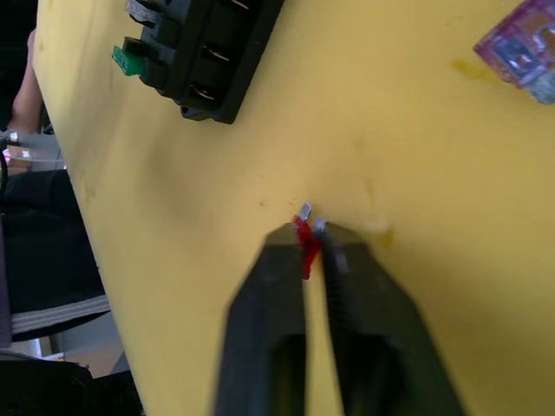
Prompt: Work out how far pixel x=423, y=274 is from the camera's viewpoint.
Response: Approximately 8.4 cm

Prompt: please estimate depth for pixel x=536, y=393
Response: Approximately 6.7 cm

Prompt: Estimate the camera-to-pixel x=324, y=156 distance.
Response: Approximately 10.7 cm

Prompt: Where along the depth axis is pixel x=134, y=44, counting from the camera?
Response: Approximately 12.6 cm

